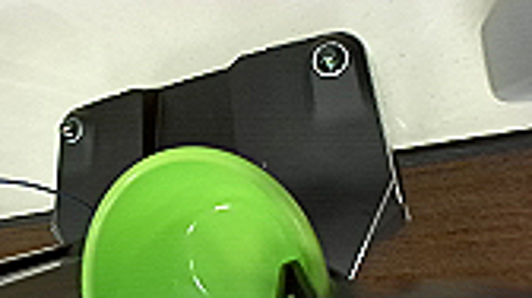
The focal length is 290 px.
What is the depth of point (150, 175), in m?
0.148
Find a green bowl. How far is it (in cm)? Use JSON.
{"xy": [201, 233], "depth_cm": 16.6}
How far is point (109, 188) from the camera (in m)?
0.549
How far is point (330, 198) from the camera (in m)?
0.407
